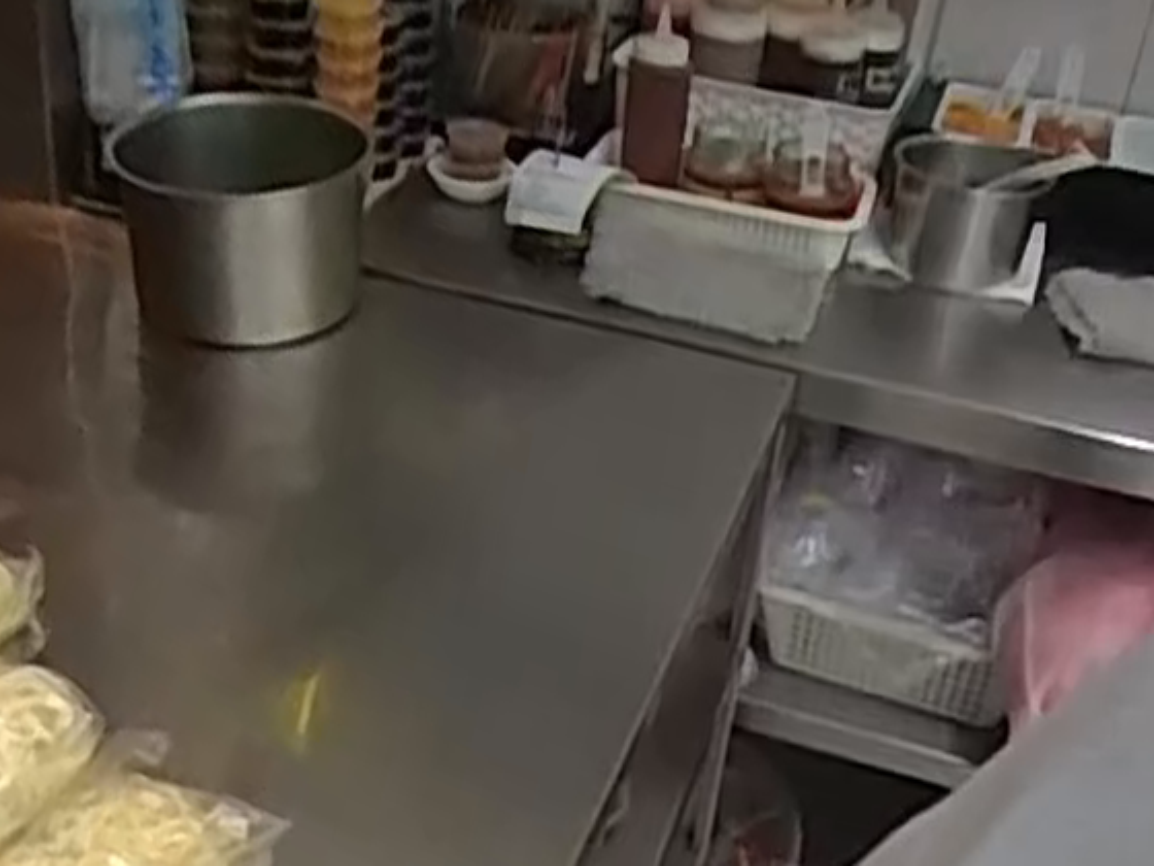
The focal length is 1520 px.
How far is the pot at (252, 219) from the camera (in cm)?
105.0
